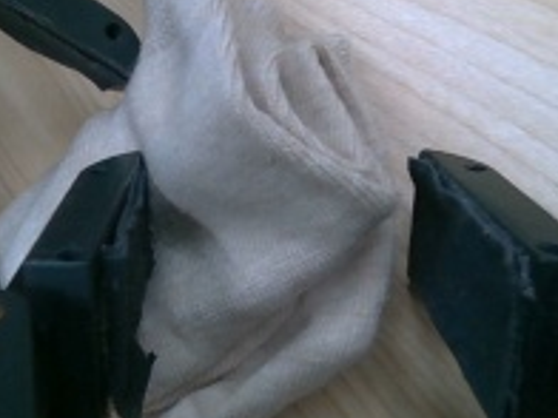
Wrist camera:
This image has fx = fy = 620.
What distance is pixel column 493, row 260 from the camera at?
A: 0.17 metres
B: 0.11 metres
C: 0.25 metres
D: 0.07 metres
D
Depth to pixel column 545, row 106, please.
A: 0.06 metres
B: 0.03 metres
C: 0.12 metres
C
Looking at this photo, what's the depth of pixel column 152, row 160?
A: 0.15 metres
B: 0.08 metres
B
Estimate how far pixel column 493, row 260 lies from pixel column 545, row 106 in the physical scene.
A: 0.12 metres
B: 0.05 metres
B
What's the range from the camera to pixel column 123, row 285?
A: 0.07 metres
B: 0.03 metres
A
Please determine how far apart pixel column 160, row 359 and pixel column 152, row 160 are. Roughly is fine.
0.03 metres.
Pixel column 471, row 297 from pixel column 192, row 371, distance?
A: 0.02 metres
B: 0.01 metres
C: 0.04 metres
C
